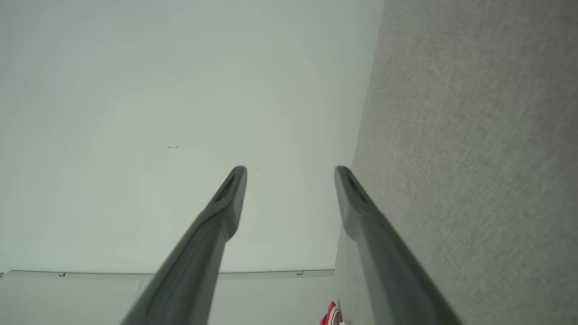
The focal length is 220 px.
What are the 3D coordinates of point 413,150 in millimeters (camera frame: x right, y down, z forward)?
(130, -10, 225)

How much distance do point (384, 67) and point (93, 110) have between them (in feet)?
2.50

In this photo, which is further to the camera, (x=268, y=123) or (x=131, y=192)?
(x=131, y=192)

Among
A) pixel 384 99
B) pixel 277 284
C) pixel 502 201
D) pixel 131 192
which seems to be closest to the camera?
pixel 502 201

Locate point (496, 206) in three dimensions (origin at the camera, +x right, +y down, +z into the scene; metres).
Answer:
(0.135, 0.030, 0.136)

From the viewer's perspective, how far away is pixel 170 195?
802mm

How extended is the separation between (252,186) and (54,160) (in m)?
0.68

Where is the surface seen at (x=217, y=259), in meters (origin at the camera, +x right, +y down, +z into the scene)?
(-0.024, 0.034, 0.074)

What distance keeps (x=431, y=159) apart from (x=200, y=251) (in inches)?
8.07

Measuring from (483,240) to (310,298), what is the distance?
1066 mm

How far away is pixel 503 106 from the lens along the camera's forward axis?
0.13 metres

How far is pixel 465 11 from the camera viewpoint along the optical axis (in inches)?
6.10

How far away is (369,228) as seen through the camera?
0.237ft

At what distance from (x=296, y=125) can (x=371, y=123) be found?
319 mm

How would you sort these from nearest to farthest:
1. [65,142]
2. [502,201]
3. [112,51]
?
[502,201]
[112,51]
[65,142]

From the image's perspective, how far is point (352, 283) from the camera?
0.45 meters

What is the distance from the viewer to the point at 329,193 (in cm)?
79.5

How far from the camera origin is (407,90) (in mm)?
237

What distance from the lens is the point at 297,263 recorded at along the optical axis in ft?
3.48

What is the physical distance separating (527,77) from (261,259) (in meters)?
1.10

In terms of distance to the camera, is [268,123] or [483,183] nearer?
[483,183]

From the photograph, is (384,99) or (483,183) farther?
(384,99)

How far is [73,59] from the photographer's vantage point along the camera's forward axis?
537 mm
